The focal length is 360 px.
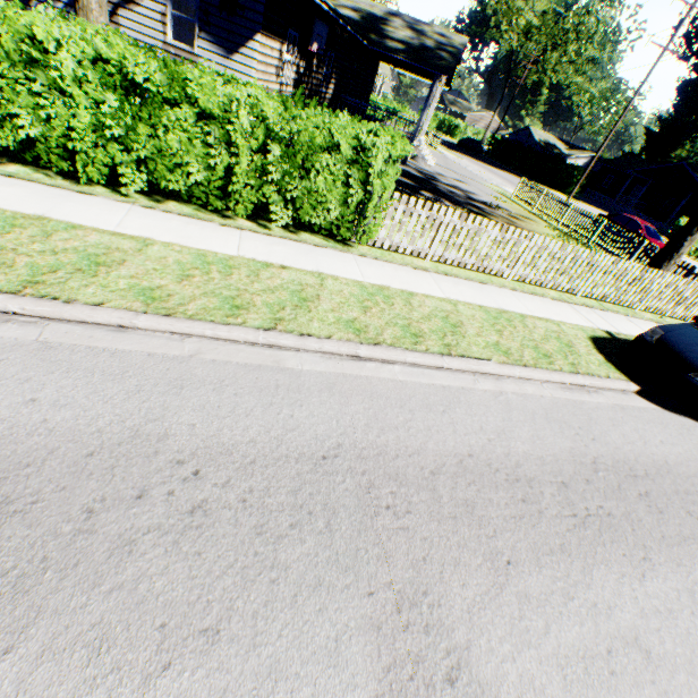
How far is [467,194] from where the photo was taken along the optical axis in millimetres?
19587

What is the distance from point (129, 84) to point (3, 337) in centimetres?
507

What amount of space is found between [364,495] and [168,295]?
3.35 m

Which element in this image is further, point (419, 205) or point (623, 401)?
point (419, 205)

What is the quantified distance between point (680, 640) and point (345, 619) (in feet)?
9.91

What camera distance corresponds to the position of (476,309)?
7.20 metres

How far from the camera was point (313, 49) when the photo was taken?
47.1 ft

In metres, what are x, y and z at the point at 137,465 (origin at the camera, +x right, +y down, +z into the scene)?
(-1.68, 0.92, 2.87)

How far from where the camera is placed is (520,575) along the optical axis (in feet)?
10.3

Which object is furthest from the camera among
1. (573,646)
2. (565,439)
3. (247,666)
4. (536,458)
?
(565,439)

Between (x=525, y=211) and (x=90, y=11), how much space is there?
20.9 metres

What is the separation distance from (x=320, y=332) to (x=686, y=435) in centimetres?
632

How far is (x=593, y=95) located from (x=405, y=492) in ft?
338

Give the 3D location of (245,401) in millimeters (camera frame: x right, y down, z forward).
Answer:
(-1064, 541, 3716)

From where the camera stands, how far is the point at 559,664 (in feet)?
8.81

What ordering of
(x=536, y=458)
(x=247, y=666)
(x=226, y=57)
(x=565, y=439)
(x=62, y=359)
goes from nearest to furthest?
(x=247, y=666), (x=62, y=359), (x=536, y=458), (x=565, y=439), (x=226, y=57)

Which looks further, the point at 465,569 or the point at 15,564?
the point at 465,569

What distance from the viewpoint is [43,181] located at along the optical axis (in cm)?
580

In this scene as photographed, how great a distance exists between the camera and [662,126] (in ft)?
183

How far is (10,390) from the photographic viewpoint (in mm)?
3030

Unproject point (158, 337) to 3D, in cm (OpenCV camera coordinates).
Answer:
(-214, -13, 406)

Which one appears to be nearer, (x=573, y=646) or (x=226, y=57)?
(x=573, y=646)

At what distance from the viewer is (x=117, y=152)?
623 cm
